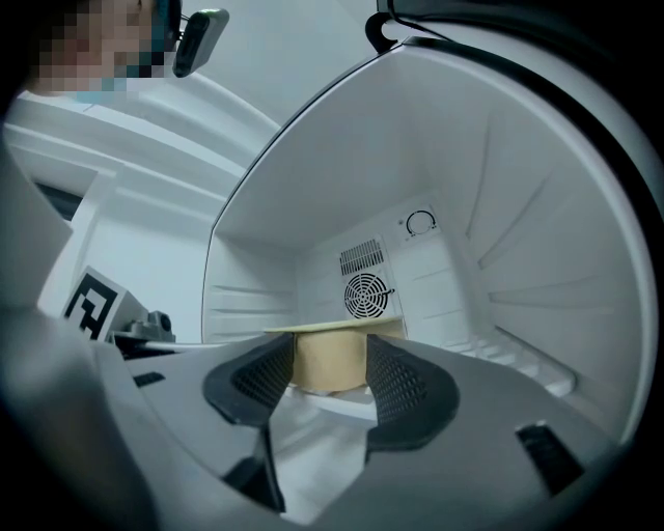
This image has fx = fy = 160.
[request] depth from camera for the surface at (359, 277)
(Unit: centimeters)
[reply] 28.2 centimeters
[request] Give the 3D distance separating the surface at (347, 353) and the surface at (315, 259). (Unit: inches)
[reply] 10.9 inches
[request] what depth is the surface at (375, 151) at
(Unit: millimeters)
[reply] 162 millimeters
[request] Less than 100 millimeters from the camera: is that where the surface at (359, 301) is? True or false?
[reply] false
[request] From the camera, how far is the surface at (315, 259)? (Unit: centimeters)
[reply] 36.3 centimeters
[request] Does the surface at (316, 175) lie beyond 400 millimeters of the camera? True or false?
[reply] false
